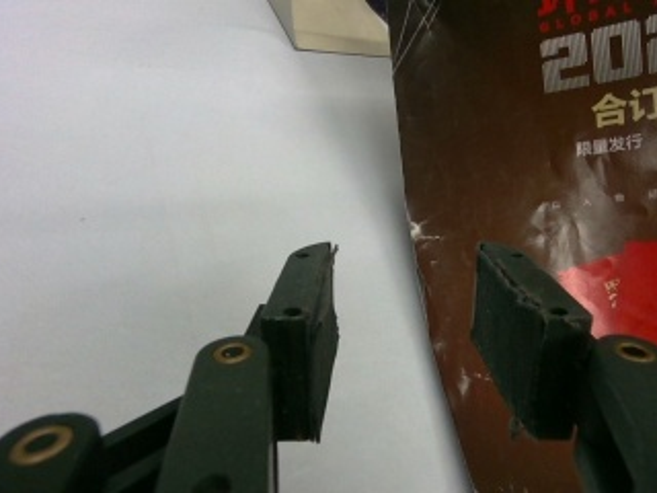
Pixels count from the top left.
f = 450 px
Q: Is the camera more than 10 inches away from the spot at (540, 204)?
A: No
Q: Tell me if the spot at (189, 169) is nearer to the camera than 20 inches.
A: Yes
Q: The spot at (483, 372) vs the spot at (493, 138), which is nearer the lens?
A: The spot at (483, 372)
Q: Tell me the distance from the camera to the spot at (187, 192).
A: 7.6 inches
Q: Tell me how far into the scene the spot at (409, 185) sits, measured from the camera.
A: 8.7 inches
